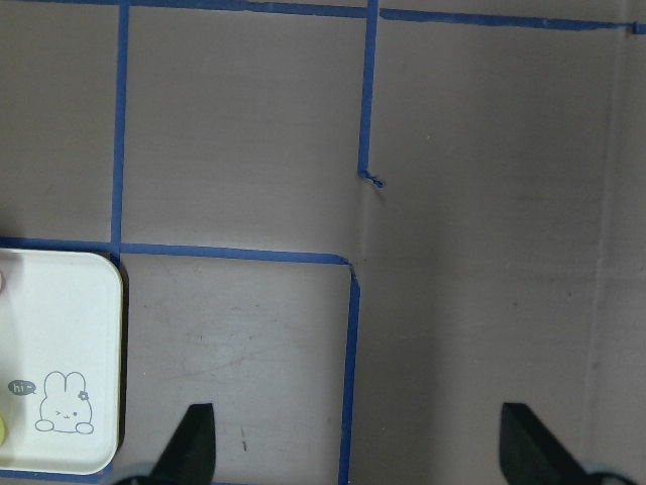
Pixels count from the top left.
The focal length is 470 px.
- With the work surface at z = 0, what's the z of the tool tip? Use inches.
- The tips are 12.1 inches up.
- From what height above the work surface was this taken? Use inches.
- The camera is at 18.3 inches.
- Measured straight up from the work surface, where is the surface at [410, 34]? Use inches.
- It's 0.0 inches up.
